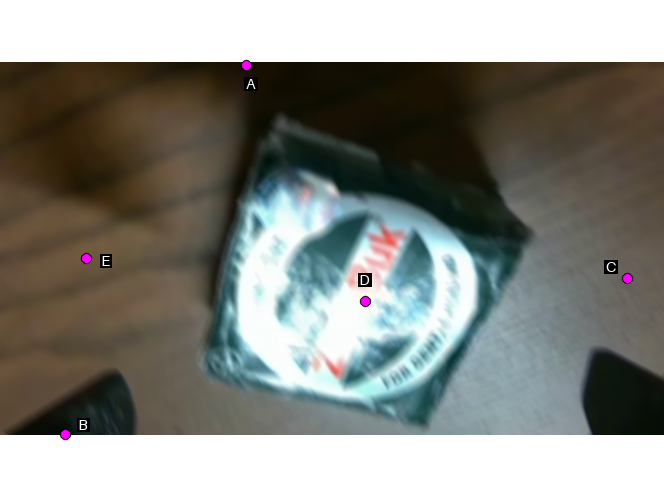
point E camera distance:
5.2 in.
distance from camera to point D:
4.3 in.
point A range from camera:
4.3 in.
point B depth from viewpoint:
3.1 in.
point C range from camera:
5.4 in.
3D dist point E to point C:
6.1 in.
